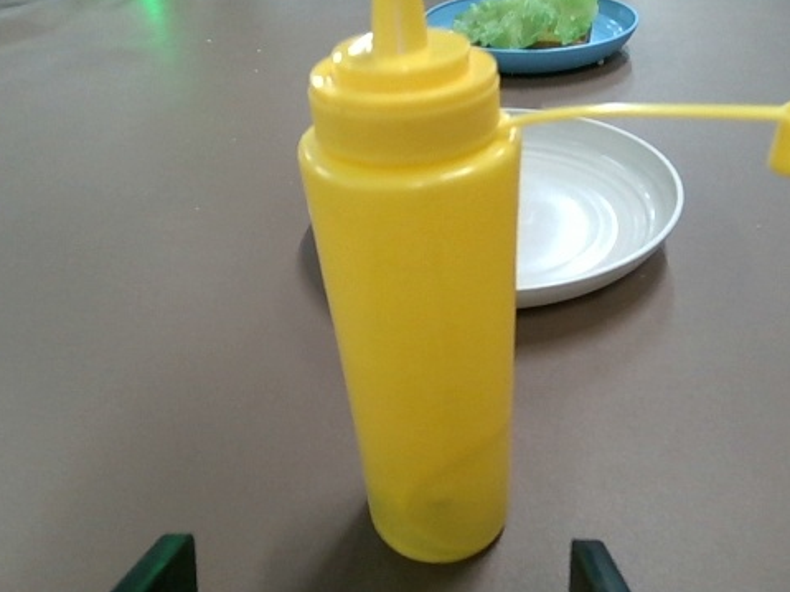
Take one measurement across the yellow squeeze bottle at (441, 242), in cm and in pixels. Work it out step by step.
Physical span ≈ 4.3 cm
Opposite edges: (316, 239), (515, 245)
Span in the image = √((515 - 316)² + (245 - 239)²) = 199 px
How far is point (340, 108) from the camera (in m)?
0.117
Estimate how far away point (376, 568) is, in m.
0.203
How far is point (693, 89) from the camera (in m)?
0.487
